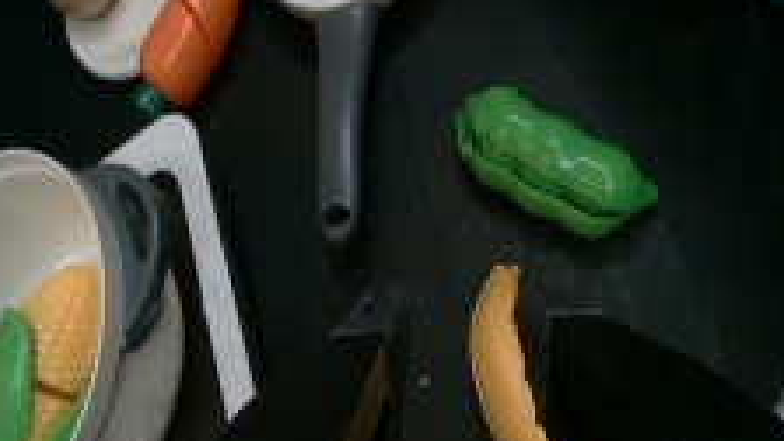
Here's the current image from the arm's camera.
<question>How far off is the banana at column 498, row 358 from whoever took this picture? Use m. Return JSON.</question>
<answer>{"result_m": 0.221}</answer>
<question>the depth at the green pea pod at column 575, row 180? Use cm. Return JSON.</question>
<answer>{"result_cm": 22.9}</answer>
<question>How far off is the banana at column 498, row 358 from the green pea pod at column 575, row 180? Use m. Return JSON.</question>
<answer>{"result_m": 0.064}</answer>
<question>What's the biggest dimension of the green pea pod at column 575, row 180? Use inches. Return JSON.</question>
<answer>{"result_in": 3.4}</answer>
